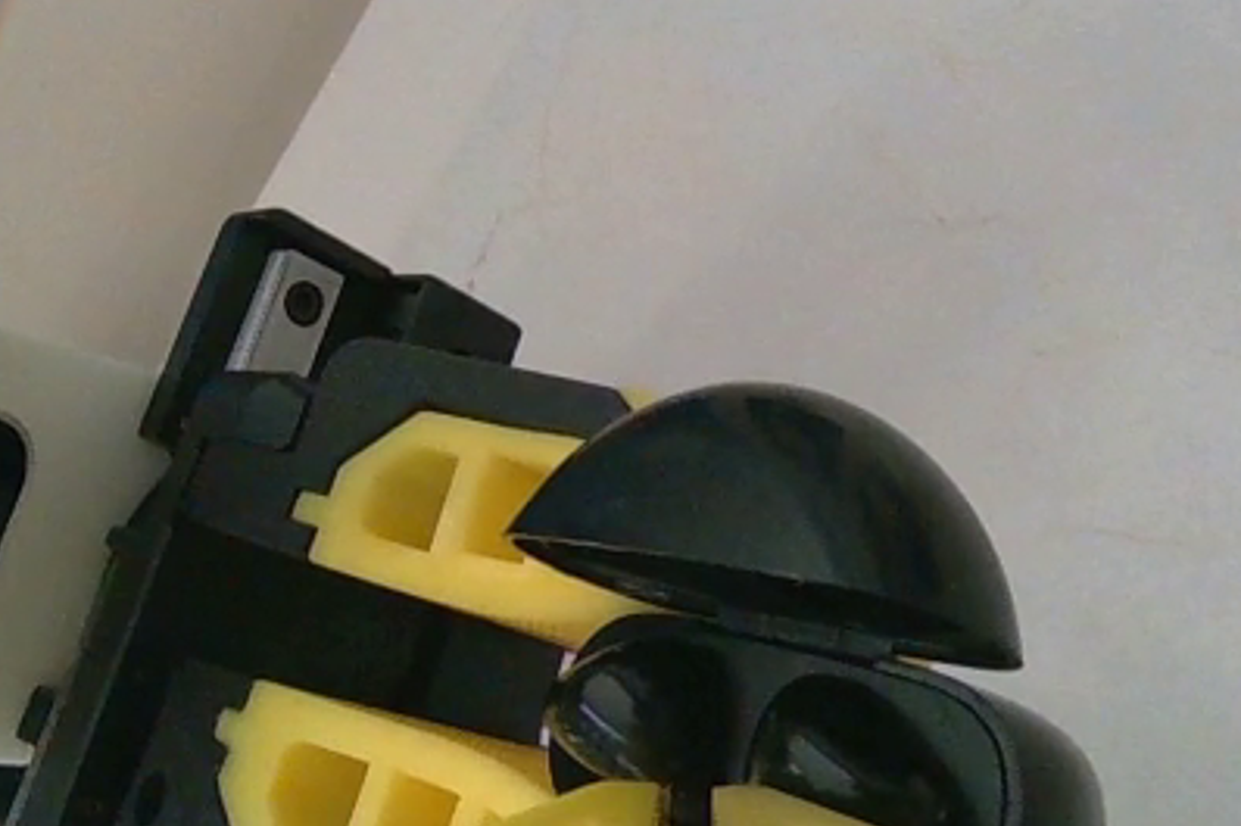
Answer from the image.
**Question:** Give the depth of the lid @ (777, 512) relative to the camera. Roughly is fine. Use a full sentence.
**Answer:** From the lens, the lid @ (777, 512) is about 9 centimetres away.

